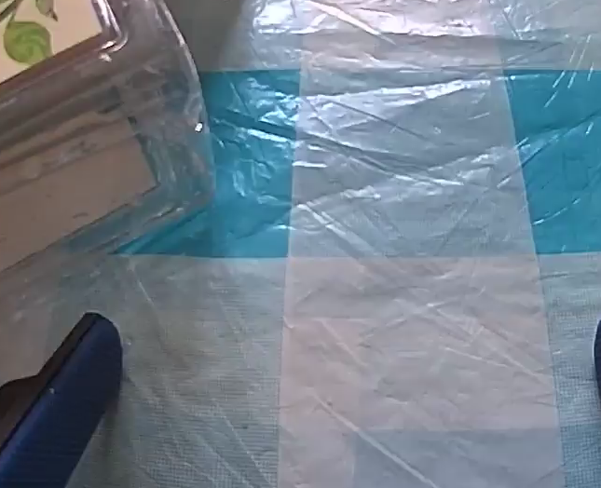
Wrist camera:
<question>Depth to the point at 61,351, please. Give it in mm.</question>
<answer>94 millimeters</answer>
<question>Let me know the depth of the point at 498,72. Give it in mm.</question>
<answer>135 millimeters</answer>
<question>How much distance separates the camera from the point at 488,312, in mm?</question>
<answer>108 millimeters</answer>
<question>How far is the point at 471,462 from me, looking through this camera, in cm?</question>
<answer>9.6 centimeters</answer>
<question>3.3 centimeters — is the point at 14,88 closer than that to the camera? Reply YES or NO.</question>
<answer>NO</answer>
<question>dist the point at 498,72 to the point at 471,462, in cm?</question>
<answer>9.5 centimeters</answer>
